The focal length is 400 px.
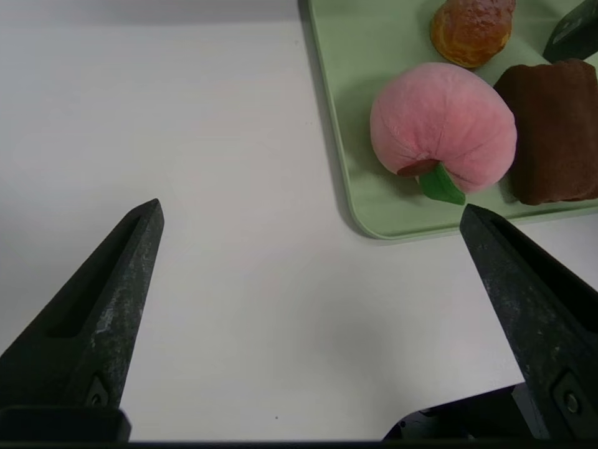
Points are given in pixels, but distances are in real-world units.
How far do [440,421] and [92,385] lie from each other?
363 mm

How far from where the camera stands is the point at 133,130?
0.322 metres

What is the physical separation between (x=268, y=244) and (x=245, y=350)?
0.085 m

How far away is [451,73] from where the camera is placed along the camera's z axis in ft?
1.031

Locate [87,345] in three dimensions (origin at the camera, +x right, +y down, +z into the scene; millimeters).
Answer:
(-39, 22, 71)

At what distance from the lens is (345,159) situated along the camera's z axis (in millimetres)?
360

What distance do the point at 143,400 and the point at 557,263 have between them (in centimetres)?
27.9

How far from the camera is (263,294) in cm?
32.0

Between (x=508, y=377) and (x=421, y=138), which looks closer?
(x=421, y=138)

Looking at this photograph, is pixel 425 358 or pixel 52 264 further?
pixel 425 358

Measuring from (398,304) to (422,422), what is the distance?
0.374 feet

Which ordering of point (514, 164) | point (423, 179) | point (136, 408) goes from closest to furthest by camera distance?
1. point (136, 408)
2. point (423, 179)
3. point (514, 164)

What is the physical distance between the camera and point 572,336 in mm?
80

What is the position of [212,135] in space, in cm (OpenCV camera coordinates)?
(-7.4, -7.6, 33.9)

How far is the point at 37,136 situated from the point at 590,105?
1.560 ft

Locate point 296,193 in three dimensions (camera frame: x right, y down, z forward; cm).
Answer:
(-0.2, -2.7, 34.6)

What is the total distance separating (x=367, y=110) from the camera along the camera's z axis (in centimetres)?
38.0

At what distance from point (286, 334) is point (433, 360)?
0.130 meters

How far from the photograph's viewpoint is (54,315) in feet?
0.251

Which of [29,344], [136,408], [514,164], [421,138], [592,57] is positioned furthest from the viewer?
[592,57]

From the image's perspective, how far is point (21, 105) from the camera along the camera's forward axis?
304 mm

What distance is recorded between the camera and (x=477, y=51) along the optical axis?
1.292 ft

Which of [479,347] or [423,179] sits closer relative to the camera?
[423,179]
